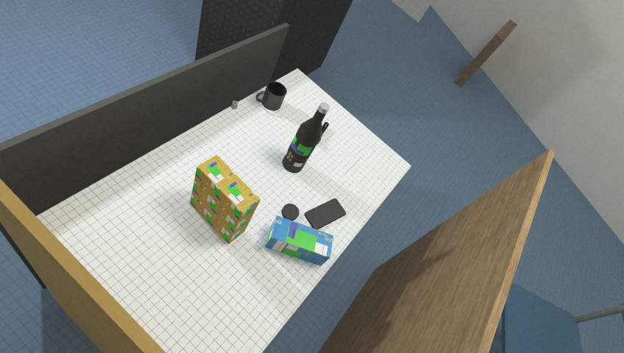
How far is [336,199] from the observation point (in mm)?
1258

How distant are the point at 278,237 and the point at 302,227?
0.278 ft

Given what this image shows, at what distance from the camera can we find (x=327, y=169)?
1.33m

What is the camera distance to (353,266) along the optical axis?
2003 millimetres

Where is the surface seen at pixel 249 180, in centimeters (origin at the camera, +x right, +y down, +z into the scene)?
(-20.2, 1.3, 118.4)

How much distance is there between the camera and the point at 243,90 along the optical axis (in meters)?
1.58

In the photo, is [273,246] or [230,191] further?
[273,246]

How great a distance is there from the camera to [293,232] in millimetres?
1057

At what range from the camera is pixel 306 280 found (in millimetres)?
1068

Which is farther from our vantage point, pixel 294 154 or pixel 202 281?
pixel 294 154

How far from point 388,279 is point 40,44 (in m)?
2.27

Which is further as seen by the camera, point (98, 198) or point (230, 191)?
point (98, 198)

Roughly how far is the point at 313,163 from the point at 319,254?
0.38 meters

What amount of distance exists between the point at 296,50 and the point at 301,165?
1.27 metres

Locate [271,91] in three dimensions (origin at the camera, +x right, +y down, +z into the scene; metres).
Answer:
(-0.157, -0.327, 1.404)

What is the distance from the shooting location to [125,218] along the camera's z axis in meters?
0.98

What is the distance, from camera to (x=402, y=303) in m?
1.23
